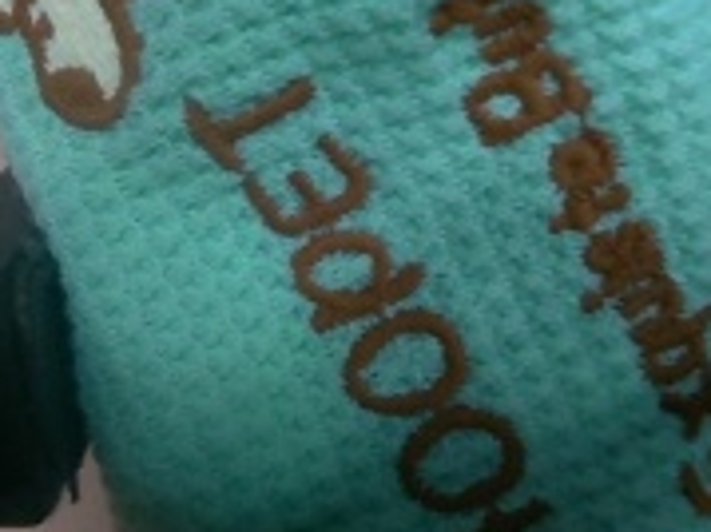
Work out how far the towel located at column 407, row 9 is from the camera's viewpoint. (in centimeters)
About 6.0 centimeters from the camera.
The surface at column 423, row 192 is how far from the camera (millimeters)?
The camera is 64 millimeters from the surface at column 423, row 192.
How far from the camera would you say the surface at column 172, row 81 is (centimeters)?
Depth: 6.4 centimeters.
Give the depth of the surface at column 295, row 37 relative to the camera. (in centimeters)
Close to 6.1 centimeters.
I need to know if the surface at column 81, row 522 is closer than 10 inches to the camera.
Yes.
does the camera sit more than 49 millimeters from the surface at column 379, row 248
Yes.
